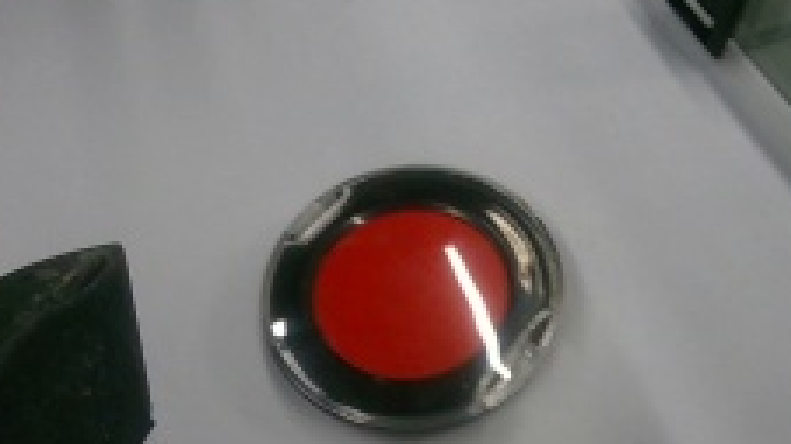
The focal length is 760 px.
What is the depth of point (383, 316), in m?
0.15
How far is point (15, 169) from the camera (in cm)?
18.7
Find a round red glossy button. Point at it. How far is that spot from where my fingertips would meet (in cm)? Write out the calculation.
Where the fingertips would meet: pixel (524, 327), depth ~ 11.2 cm
Round red glossy button: pixel (411, 291), depth ~ 15.8 cm
Ahead = object depth - fingertip depth = 15.8 - 11.2 = 4.6 cm
Right of the fingertips ~ -2.0 cm
Down from the fingertips ~ -0.5 cm
Distance = sqrt(ahead**2 + right**2 + down**2) = sqrt(4.6**2 + (-2.0)**2 + (-0.5)**2) = 5.0 cm
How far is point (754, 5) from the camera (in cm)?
18.1
